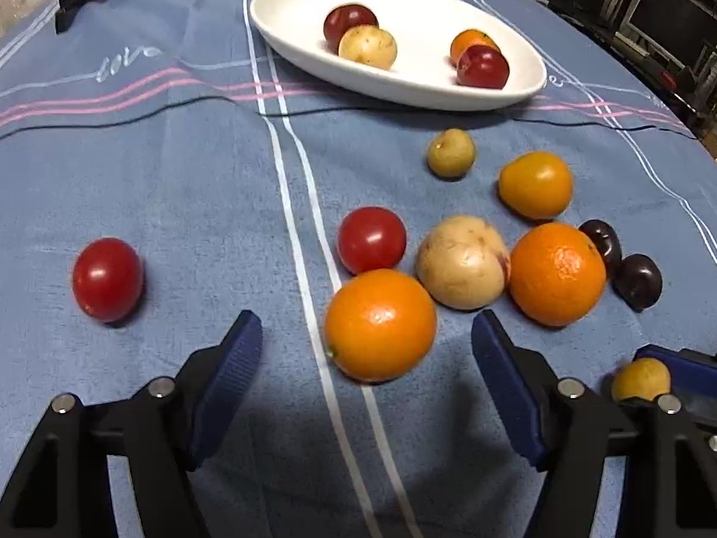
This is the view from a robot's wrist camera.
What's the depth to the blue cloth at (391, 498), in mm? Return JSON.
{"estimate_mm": 95}
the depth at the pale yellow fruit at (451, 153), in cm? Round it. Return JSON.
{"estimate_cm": 19}
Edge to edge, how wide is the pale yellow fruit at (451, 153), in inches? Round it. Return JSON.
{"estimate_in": 1}
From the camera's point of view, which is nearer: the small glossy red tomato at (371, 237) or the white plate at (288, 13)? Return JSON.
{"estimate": "small glossy red tomato"}
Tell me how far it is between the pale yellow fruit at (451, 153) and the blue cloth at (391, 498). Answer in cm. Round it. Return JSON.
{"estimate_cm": 16}
